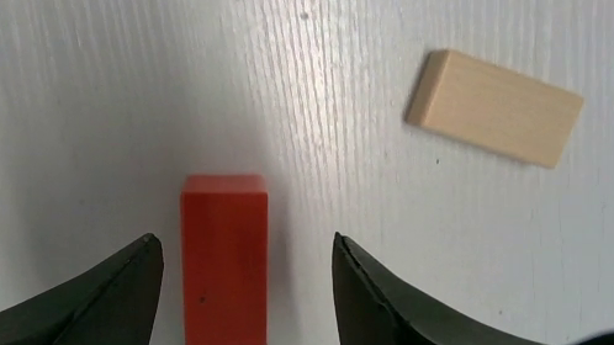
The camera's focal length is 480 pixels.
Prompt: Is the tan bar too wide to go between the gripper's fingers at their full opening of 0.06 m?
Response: nope

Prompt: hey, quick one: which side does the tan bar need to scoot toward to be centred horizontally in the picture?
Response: left

